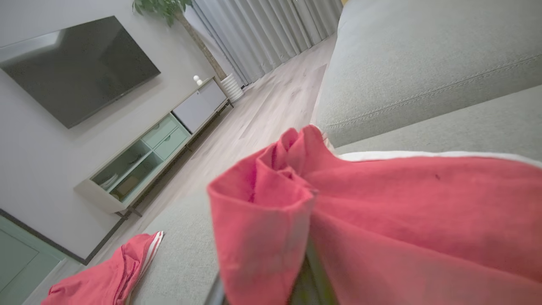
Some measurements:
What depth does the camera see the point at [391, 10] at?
Approximately 698 millimeters.

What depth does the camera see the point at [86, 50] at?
Approximately 1848 millimeters.

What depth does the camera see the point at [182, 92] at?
Approximately 2704 millimeters.

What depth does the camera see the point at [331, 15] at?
Approximately 2749 millimeters.

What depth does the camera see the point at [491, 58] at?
Approximately 296 millimeters.

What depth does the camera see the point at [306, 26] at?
Approximately 2908 millimeters.

